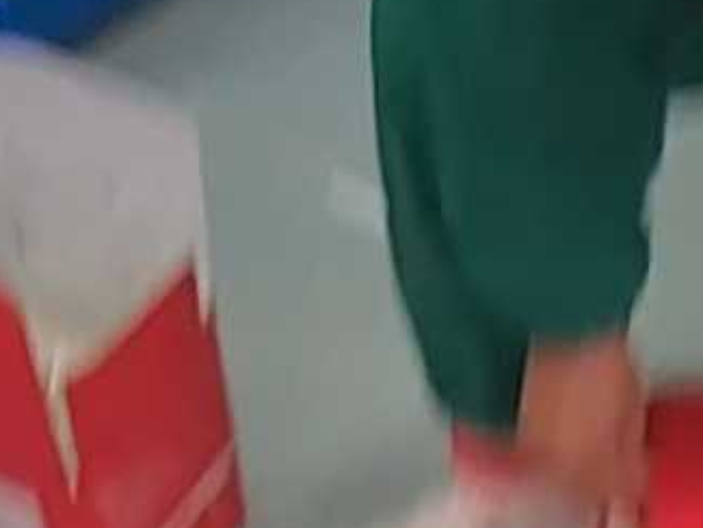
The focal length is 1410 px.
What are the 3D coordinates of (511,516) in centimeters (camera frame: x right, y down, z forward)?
(10.9, 17.2, 96.6)

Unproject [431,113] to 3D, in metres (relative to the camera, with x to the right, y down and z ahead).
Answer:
(0.044, -0.084, 0.800)

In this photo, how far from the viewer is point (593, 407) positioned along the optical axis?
81.6 cm

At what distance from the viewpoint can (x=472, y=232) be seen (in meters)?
0.82

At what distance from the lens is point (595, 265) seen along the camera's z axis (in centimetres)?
79.5

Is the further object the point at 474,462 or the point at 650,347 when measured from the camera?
the point at 650,347

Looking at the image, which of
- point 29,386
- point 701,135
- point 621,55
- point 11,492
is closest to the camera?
point 621,55

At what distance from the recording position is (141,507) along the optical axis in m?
0.96

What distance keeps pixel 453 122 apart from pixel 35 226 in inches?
17.07

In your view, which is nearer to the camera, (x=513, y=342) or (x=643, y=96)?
(x=643, y=96)

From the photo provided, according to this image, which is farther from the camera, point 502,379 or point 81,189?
point 81,189

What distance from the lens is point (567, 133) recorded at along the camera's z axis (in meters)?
0.76

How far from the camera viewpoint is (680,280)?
1303 millimetres

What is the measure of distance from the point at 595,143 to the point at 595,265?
7.1 centimetres

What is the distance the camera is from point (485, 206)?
803mm

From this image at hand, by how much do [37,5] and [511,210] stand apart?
3.317ft

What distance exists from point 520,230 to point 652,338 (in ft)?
1.81

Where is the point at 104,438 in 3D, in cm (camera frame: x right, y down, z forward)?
(-15.9, 11.2, 89.6)

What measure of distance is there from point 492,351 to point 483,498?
0.492ft

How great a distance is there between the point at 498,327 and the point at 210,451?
26.8 centimetres

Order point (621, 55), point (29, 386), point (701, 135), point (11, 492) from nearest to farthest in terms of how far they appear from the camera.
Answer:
point (621, 55), point (29, 386), point (11, 492), point (701, 135)

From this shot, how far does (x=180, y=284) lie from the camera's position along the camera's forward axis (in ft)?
3.00

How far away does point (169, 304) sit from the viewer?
909mm
